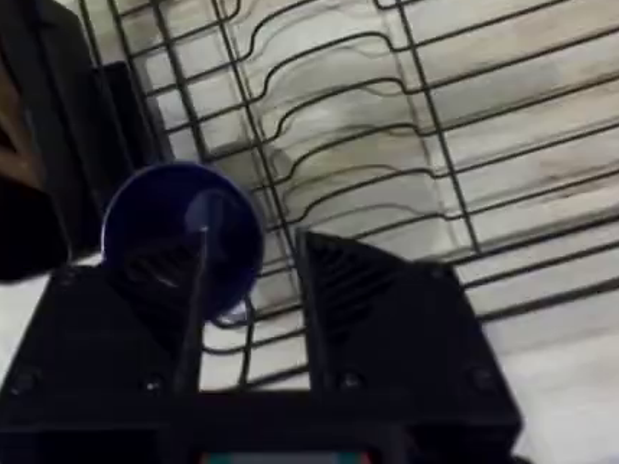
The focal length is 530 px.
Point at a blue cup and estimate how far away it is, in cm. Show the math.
Location: (176, 202)
Endpoints: (118, 190), (258, 271)
Size in the image = √((258 − 118)² + (271 − 190)²) = 162 px
Physical size ≈ 7.5 cm
Depth = focal length × physical size ÷ size in the image = 530 × 7.5 ÷ 162 = 24.5 cm
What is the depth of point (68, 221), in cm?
24.2
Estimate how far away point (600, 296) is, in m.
0.34
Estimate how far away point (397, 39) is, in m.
0.35
